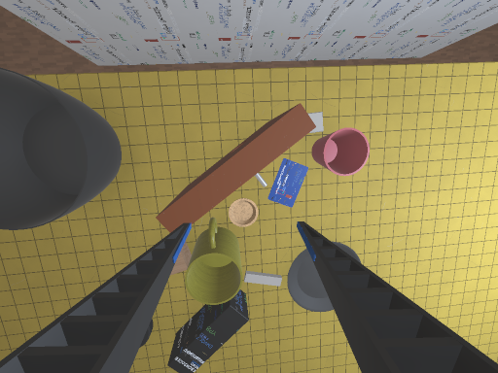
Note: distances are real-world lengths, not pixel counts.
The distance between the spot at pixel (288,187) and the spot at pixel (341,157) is 4.4in.
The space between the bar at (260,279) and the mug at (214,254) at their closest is 1.4in.
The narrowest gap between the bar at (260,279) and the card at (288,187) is 5.9in.
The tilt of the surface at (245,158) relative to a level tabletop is 0°.
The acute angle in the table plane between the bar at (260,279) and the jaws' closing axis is 11°.
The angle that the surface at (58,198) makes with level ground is 77°.
